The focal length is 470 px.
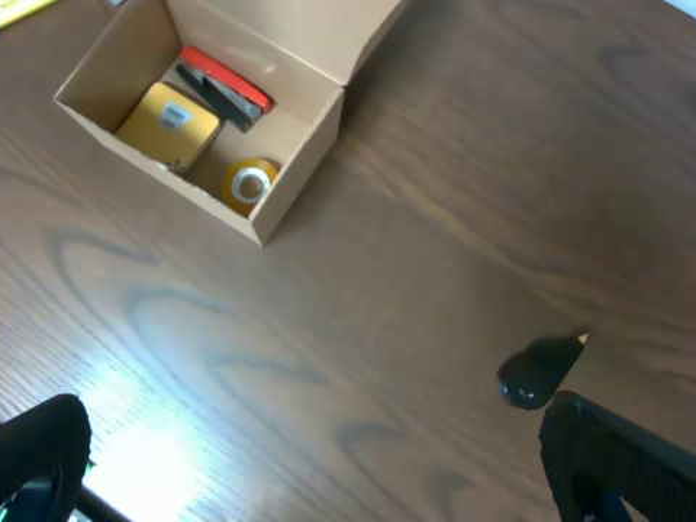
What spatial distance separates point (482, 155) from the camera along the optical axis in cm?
48.2

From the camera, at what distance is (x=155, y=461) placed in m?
0.408

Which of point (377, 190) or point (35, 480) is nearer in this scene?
point (35, 480)

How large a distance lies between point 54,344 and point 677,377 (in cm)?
58.2

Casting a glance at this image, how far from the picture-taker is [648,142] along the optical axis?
1.639 ft

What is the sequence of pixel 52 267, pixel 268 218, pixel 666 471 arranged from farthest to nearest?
1. pixel 52 267
2. pixel 268 218
3. pixel 666 471

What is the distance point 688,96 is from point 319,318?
0.444 meters

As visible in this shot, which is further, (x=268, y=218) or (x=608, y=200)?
(x=608, y=200)

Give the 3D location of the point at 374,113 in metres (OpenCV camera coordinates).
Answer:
(0.026, -0.149, 0.480)

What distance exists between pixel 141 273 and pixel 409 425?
0.943ft

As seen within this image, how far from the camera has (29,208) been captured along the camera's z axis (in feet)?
1.421

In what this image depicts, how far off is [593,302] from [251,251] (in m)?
0.330

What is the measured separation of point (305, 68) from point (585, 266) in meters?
0.322

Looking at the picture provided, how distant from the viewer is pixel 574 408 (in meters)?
0.088

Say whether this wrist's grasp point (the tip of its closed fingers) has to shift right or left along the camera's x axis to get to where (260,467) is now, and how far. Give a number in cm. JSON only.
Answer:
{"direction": "left", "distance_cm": 7.1}

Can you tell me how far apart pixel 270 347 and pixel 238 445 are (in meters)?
0.092

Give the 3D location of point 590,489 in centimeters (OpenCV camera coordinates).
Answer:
(4.1, 3.9, 8.3)

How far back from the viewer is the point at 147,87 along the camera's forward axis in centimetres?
45.0

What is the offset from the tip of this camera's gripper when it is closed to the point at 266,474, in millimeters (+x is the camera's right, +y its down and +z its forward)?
(-66, 157, 321)

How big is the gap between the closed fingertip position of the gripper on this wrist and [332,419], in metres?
0.352

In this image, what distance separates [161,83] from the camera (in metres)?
0.450

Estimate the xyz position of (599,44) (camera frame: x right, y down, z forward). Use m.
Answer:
(0.263, -0.229, 0.514)

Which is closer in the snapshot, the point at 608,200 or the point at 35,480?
the point at 35,480

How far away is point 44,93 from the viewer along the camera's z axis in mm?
452

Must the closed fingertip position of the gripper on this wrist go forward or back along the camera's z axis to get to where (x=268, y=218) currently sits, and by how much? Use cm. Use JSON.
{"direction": "forward", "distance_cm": 30.4}

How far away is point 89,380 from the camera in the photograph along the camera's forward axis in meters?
0.414

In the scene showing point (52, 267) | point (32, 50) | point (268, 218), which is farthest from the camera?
point (32, 50)
